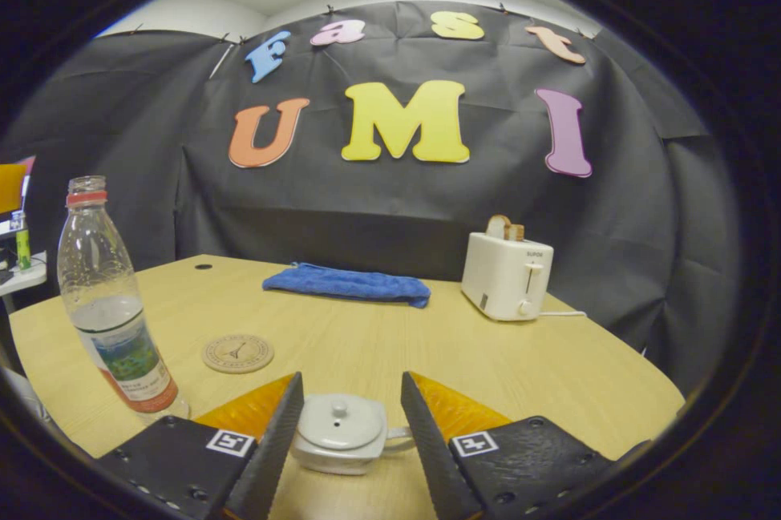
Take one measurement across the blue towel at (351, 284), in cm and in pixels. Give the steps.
Actual size ≈ 34.8 cm
Edge pixels: (274, 275), (430, 294)
Size in pixels = √((430 - 274)² + (294 - 275)²) = 157 px
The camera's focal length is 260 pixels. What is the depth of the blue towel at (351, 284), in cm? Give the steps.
Depth = focal length × actual size / size in pixels = 260 × 34.8 / 157 = 57.6 cm
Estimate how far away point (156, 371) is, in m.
0.124
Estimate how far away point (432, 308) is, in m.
0.482
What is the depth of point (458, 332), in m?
0.379
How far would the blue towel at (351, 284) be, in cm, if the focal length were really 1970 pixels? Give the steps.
Depth = focal length × actual size / size in pixels = 1970 × 34.8 / 157 = 436.7 cm
